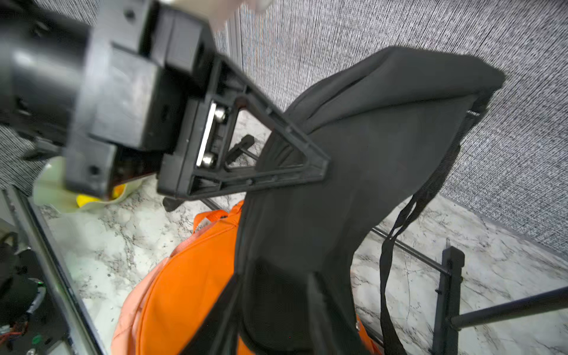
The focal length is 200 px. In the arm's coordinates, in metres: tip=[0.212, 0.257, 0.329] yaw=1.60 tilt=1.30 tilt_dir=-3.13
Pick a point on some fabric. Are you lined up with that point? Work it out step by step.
Fabric: at (384, 147)
Spot straight below the gripper: below the image
Error right in the image ≈ 0.061 m
Error up in the image ≈ 0.060 m
Image right, in the arm's axes = (cos(yaw), sin(yaw)) = (cos(1.60), sin(1.60)) = (-0.029, 1.000)
Image up, in the arm's axes = (-sin(yaw), cos(yaw)) = (-1.000, -0.029)
Move = error right * image right + error up * image up = 0.061 * (-0.029, 1.000) + 0.060 * (-1.000, -0.029) = (-0.062, 0.059) m
New position = tip + move = (0.212, 0.257) + (-0.062, 0.059) = (0.150, 0.316) m
Distance to move = sqrt((-0.062)^2 + 0.059^2) = 0.086 m
Lined up (within 0.02 m)? 0.086 >= 0.02, so no
